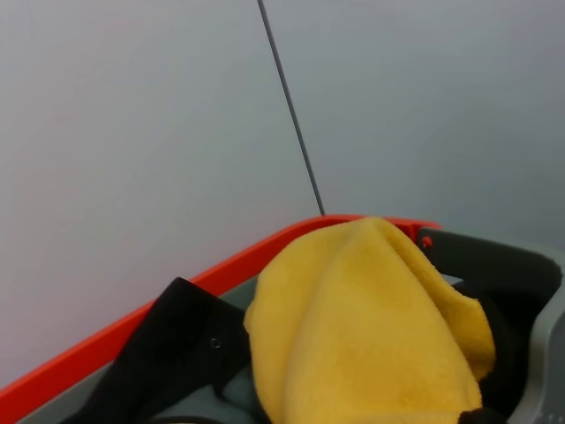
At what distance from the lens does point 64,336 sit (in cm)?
67.8

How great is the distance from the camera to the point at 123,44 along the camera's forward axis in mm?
636

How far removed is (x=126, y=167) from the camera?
26.48 inches

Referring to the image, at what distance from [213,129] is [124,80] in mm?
130

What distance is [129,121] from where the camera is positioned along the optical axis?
0.66 m

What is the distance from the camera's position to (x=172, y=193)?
71.1 centimetres

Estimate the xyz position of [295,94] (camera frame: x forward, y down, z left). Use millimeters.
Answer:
(761, -169, -26)

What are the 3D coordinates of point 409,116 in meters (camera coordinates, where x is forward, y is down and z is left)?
(0.789, -0.144, -0.194)

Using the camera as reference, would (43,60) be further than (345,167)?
No

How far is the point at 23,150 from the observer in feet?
1.99

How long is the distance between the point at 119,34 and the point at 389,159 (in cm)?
42.3

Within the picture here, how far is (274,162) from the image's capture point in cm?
78.5

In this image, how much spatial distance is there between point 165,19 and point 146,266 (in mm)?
312

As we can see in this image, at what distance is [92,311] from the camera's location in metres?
0.69

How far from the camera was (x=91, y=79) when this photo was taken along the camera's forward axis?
0.63 meters

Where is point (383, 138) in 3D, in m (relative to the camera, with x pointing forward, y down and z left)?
(0.810, -0.115, -0.161)

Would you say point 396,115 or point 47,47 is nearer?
point 47,47

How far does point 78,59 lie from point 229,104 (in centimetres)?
19.7

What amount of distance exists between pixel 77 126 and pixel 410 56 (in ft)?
1.46

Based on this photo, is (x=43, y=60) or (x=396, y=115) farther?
(x=396, y=115)

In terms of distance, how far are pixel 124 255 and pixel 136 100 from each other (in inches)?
7.79
